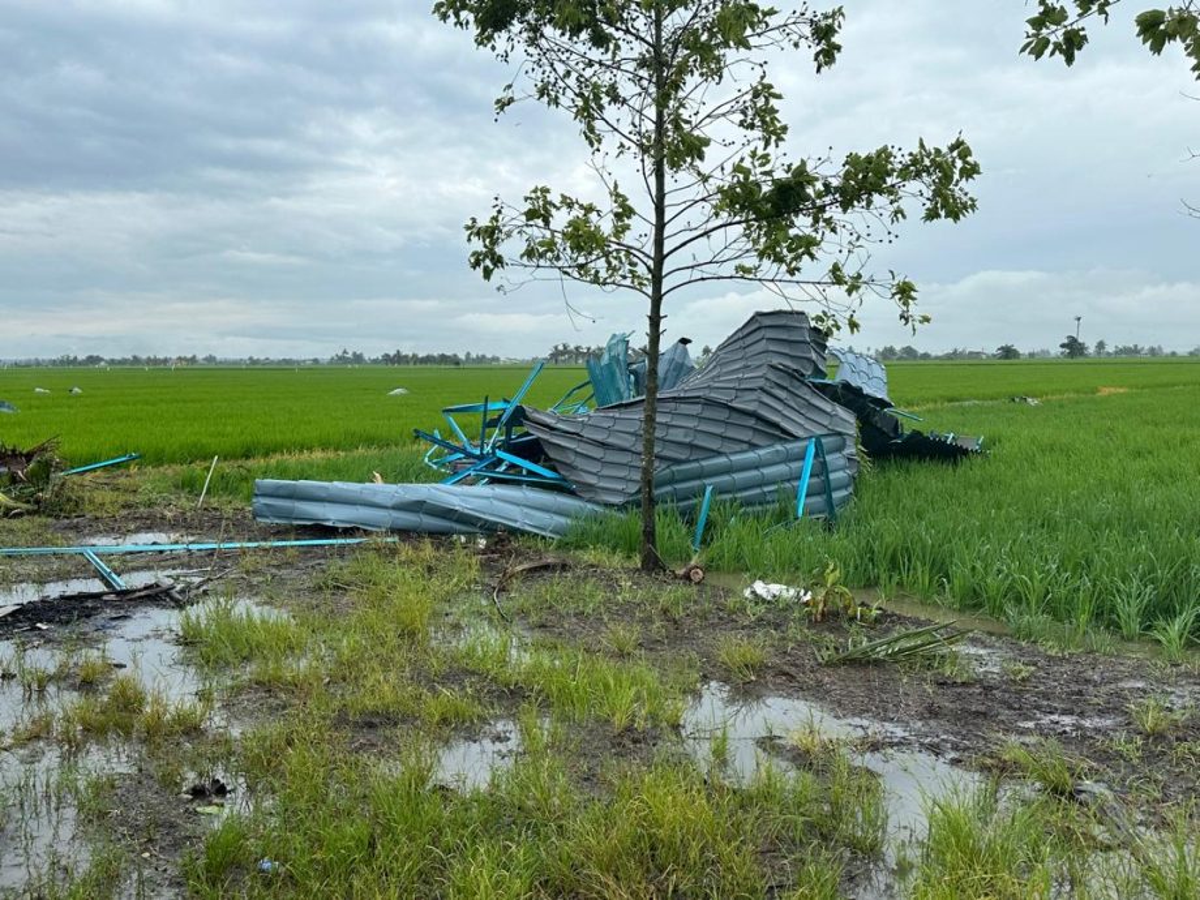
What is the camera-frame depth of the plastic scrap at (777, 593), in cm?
469.9
